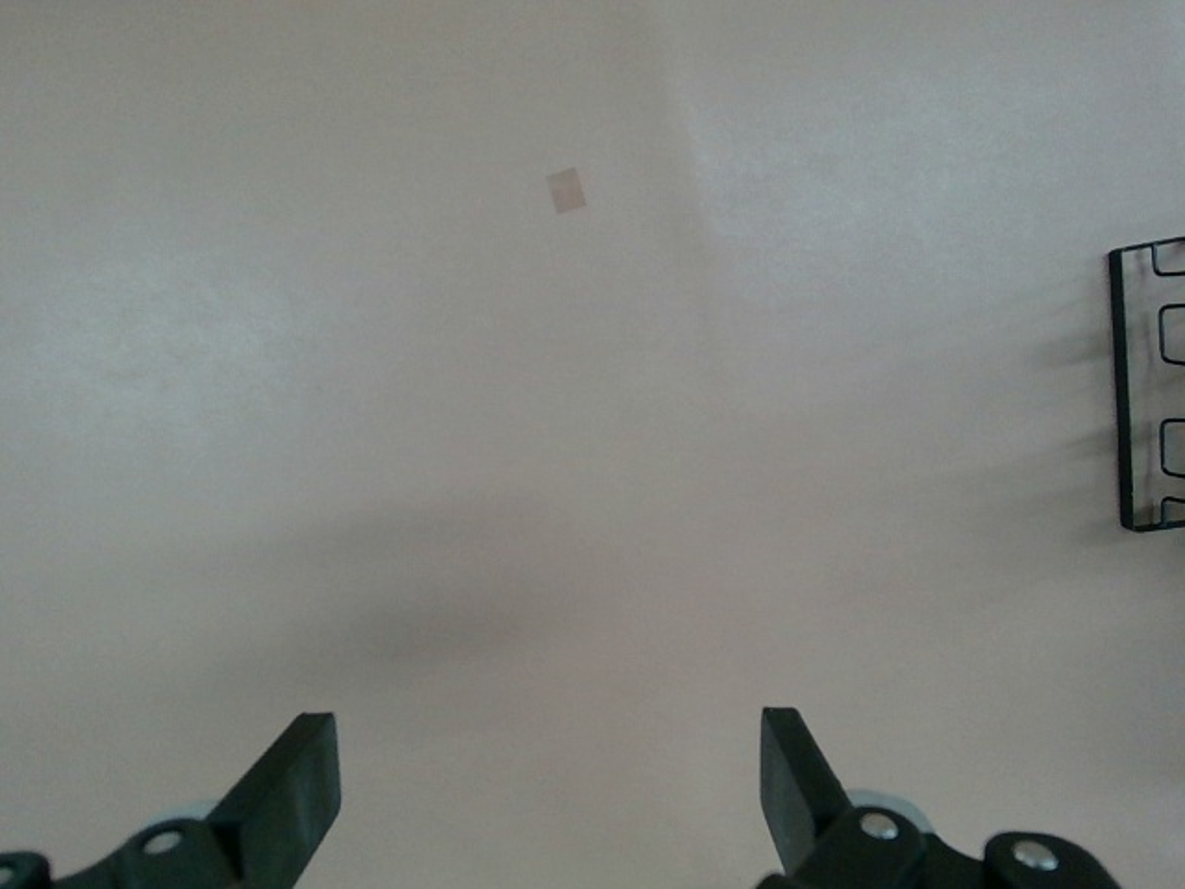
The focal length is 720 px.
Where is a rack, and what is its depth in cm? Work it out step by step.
Location: (1150, 389)
Edge pixels: (1146, 243), (1146, 532)
Span in pixels = 532 - 243 = 289 px
True span ≈ 22.8 cm
Depth = focal length × true span / span in pixels = 720 × 22.8 / 289 = 56.8 cm
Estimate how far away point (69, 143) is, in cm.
55.1
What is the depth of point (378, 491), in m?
0.589
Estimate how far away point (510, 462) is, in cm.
58.3
